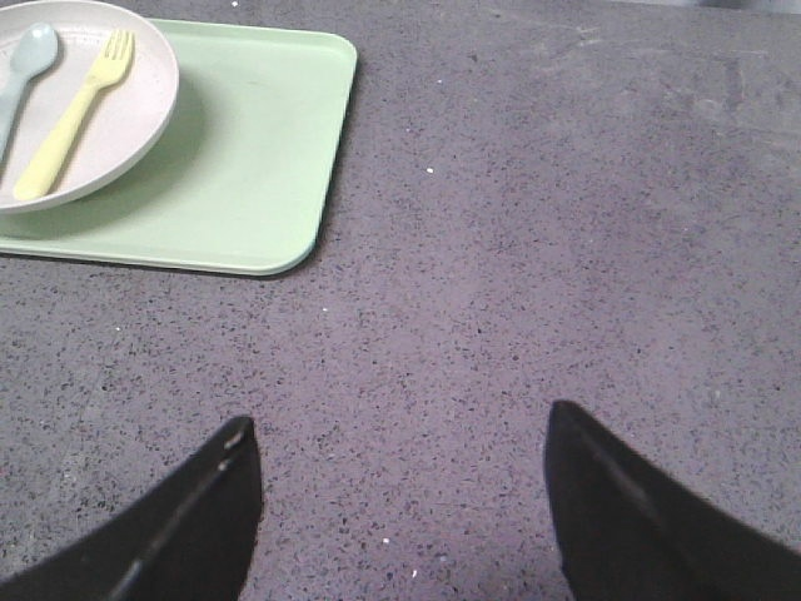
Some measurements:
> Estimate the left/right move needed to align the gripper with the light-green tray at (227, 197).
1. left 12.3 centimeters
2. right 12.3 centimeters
1.
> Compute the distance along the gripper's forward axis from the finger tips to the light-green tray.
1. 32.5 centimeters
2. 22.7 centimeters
1.
